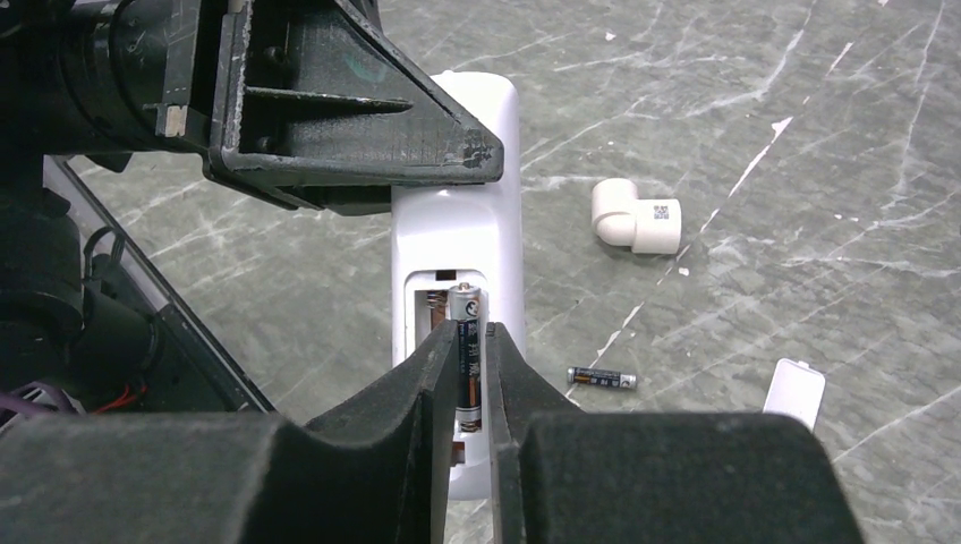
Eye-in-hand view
The white elbow pipe fitting lies at roughly thirty-three centimetres from the camera.
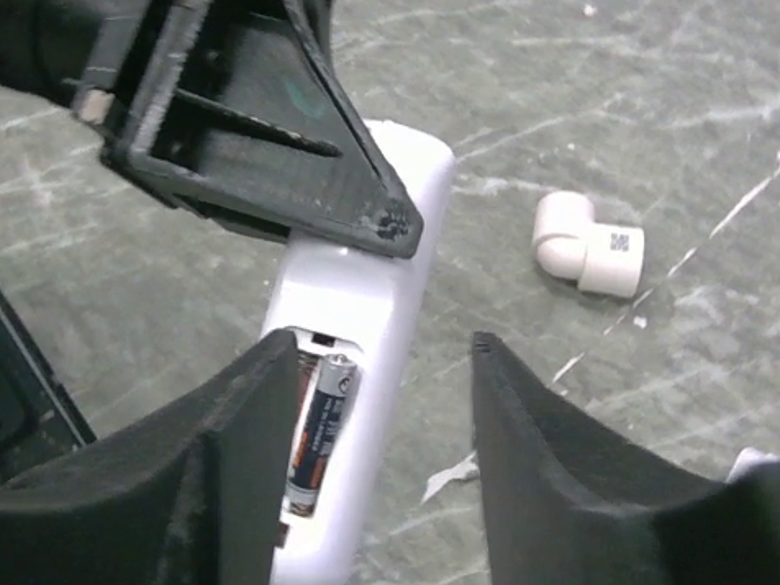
The white pipe fitting seen at (x=590, y=251) lies at roughly thirty-seven centimetres from the camera.
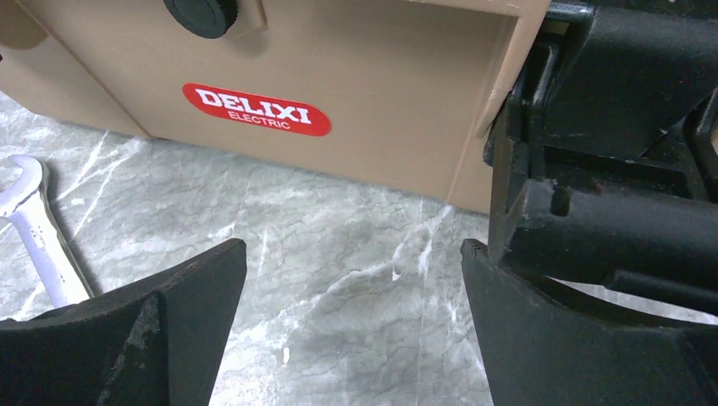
The wrench lies at roughly twenty-three centimetres from the camera.
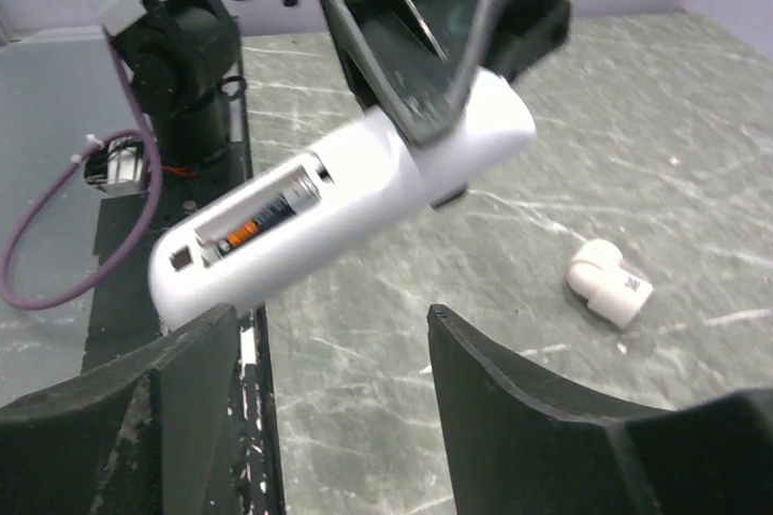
The white elbow pipe fitting lies at roughly thirty-three centimetres from the camera.
